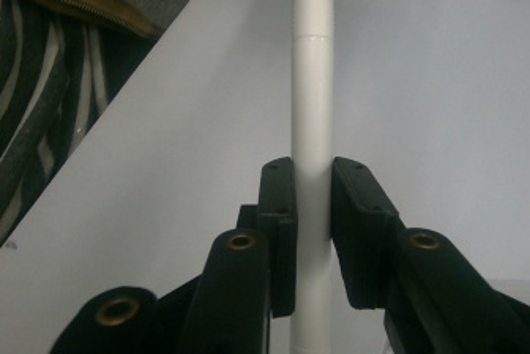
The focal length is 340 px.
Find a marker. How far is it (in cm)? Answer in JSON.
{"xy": [313, 94], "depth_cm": 9.3}
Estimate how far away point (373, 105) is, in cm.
24.1
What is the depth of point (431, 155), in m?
0.24
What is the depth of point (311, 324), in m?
0.09
